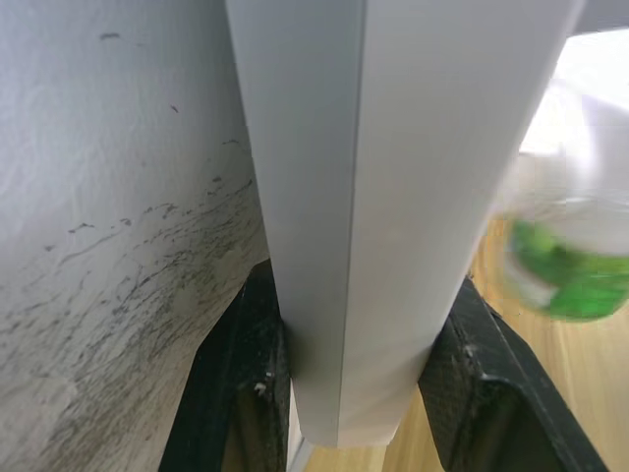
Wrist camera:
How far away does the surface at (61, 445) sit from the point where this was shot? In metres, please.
The camera is 0.070m from the surface at (61, 445).

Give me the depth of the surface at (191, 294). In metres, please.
Looks like 0.086m.

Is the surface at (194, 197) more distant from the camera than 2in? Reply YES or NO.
YES.

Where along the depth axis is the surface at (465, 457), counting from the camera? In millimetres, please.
It's roughly 65mm from the lens.

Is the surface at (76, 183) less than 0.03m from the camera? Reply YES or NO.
NO.

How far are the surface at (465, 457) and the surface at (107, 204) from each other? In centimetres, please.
It's about 7.3cm.

